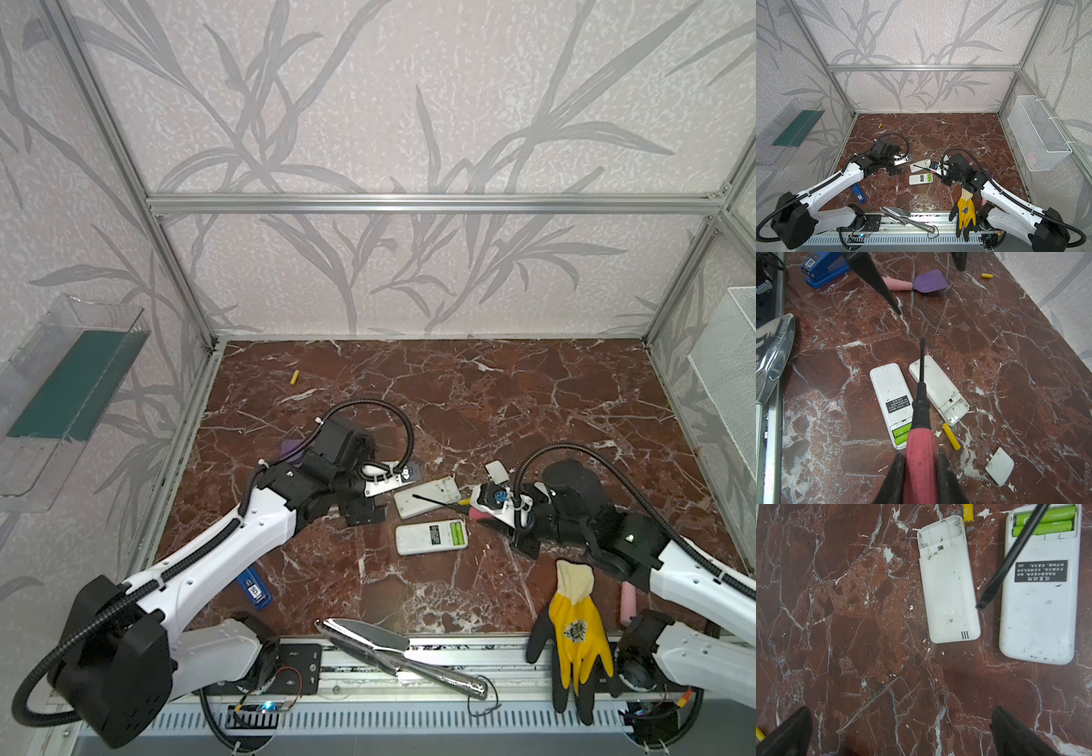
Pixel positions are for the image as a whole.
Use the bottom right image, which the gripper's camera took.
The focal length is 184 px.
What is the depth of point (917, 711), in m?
0.224
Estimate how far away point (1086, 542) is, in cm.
16.1
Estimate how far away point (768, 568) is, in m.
0.389
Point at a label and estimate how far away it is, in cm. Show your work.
Position in the image: (1041, 571)
Opposite edges: (1041, 561), (1041, 582)
Size in pixels = 582 - 561 = 21 px
Physical size: about 1.7 cm
Distance from the camera = focal length * physical size / size in pixels = 184 * 1.7 / 21 = 14.9 cm
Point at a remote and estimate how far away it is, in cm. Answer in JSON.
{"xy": [1037, 619], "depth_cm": 15.9}
